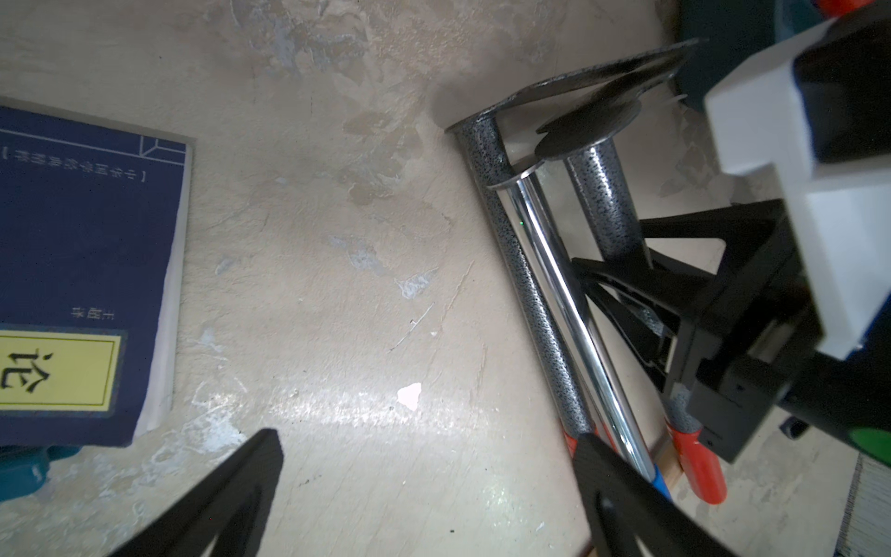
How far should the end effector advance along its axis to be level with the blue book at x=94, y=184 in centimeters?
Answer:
7.5 cm
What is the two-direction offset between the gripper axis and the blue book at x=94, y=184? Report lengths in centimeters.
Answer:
left by 14.8 cm and up by 5.8 cm
